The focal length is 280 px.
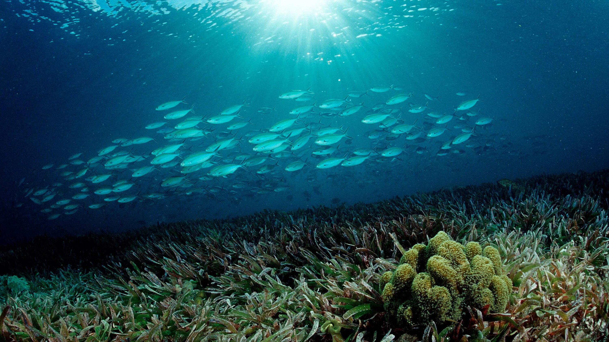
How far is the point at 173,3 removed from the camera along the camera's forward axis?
18.8m

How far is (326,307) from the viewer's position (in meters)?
2.12

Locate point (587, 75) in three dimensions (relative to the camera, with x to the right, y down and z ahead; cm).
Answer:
(7126, -2398, 6919)

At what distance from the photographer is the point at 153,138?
10914mm

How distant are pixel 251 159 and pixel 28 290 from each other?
24.5 feet

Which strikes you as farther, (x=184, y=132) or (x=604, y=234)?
(x=184, y=132)

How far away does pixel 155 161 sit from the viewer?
8953 mm

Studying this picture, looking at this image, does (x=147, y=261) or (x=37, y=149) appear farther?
(x=37, y=149)

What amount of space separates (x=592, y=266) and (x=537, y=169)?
71990 millimetres

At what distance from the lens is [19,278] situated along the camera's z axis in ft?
14.3

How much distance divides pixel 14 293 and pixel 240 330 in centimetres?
378

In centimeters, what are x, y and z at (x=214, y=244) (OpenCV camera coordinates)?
(-139, 113, 425)

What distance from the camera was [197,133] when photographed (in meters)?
9.06

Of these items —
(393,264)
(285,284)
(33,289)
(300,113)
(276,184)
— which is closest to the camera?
(393,264)

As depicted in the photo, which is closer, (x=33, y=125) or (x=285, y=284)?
(x=285, y=284)

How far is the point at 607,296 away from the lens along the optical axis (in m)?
1.91

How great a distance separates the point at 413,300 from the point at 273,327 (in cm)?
103

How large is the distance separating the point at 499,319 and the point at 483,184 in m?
8.89

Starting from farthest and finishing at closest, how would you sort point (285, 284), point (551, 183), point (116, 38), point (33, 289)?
point (116, 38), point (551, 183), point (33, 289), point (285, 284)

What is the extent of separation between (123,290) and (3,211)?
3713cm

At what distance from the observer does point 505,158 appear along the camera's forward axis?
4459 cm

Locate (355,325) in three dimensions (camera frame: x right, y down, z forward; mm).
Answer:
(353, 1076, 1917)

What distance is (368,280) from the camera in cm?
237
